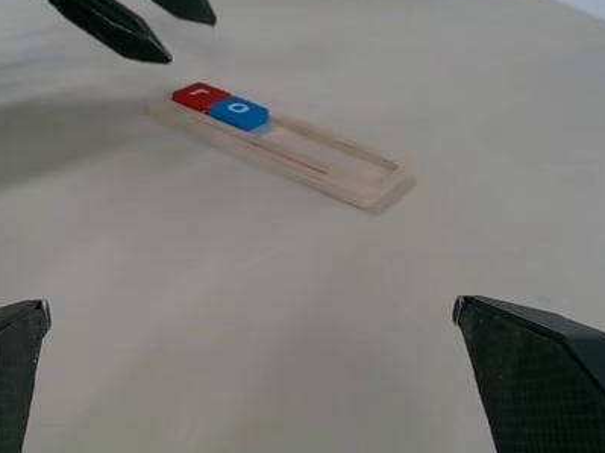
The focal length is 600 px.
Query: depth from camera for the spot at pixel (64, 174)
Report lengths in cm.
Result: 32.5 cm, roughly.
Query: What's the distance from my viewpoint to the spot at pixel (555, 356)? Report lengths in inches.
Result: The camera is 3.1 in from the spot at pixel (555, 356).
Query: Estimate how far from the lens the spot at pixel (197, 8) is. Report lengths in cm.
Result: Roughly 41.3 cm.
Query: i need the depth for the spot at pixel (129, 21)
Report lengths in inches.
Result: The camera is 14.3 in from the spot at pixel (129, 21).
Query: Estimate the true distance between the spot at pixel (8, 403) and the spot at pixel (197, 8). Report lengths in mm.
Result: Roughly 379 mm.
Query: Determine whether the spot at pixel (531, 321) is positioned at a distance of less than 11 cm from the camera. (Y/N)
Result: Y
